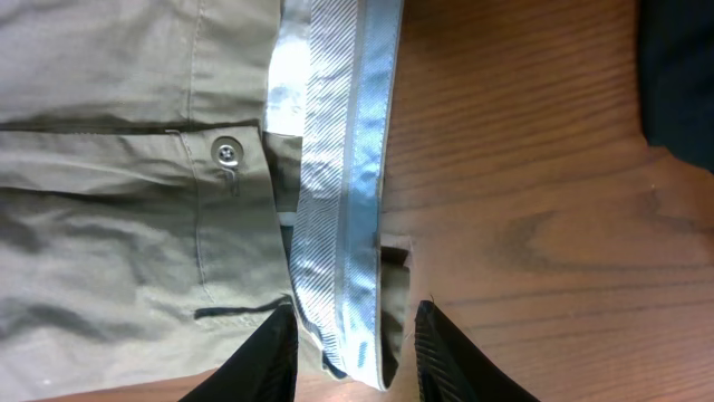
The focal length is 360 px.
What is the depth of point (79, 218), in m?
0.19
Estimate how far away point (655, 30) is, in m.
0.16
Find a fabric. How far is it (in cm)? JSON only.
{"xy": [675, 55], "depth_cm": 16.1}
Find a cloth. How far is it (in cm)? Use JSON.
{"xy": [150, 180], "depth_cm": 18.3}
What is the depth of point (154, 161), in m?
0.18
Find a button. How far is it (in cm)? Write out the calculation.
Pixel: (227, 150)
Endpoints: (227, 137), (227, 168)
Size in the image = 168 - 137 = 31 px
True size ≈ 1.5 cm
Depth = focal length · true size / size in the image = 360 · 1.5 / 31 = 17.4 cm
